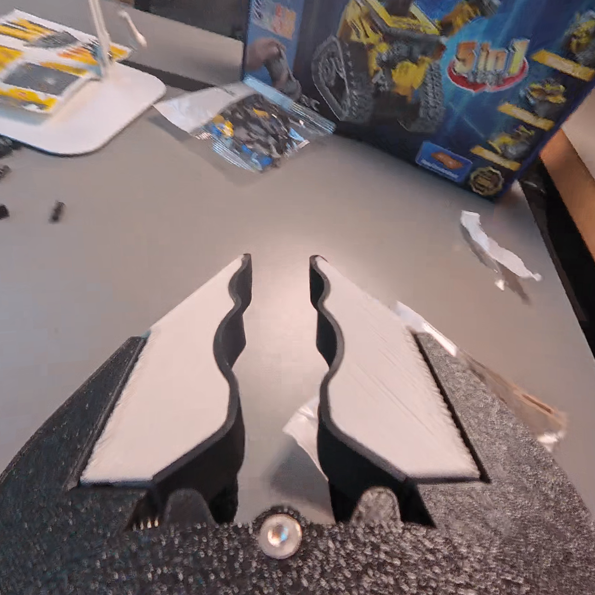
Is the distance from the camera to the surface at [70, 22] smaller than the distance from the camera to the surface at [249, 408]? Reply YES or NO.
NO

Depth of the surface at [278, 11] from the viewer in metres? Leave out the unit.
0.364

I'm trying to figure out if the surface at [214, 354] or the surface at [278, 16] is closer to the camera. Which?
surface at [214, 354]

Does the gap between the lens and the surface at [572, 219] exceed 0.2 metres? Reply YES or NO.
YES

